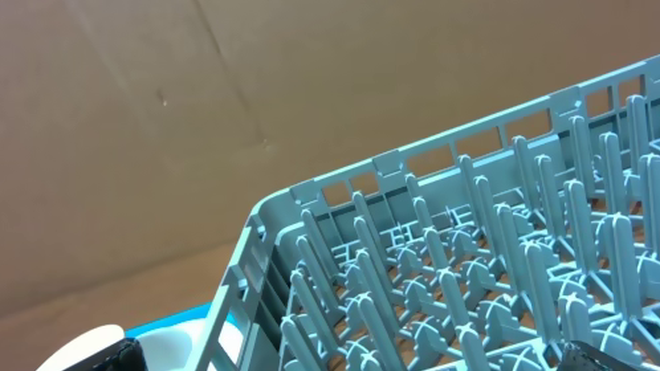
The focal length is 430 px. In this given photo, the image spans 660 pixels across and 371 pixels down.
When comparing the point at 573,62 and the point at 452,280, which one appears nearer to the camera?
the point at 452,280

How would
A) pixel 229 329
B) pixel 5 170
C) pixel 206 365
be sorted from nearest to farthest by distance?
pixel 206 365
pixel 229 329
pixel 5 170

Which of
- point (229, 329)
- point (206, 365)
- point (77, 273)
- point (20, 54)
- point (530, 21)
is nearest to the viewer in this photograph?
point (206, 365)

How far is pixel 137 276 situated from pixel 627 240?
2.185 feet

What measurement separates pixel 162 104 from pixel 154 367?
0.346 metres

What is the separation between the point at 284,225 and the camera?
0.476m

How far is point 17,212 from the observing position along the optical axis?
0.674 meters

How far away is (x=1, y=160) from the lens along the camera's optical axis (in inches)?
25.29

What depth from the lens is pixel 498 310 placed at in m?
0.296

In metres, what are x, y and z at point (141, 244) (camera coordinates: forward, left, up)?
(0.683, 0.295, -0.093)

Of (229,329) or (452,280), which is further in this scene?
(229,329)

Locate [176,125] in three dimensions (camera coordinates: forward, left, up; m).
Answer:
(0.604, 0.209, 0.082)

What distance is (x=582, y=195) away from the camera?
303 millimetres

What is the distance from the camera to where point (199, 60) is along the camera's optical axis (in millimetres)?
568

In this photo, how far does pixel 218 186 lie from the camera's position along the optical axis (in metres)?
0.636

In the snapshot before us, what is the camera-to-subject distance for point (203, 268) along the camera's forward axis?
621mm

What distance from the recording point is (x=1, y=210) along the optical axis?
2.213 feet

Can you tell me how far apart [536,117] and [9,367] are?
73.2cm

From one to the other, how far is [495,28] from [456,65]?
0.204 ft

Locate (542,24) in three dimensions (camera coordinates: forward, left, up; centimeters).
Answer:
(52.5, -26.3, 19.9)

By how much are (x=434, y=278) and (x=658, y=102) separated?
0.282 meters

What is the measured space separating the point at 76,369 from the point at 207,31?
1.765ft

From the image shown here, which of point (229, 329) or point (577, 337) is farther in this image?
point (229, 329)
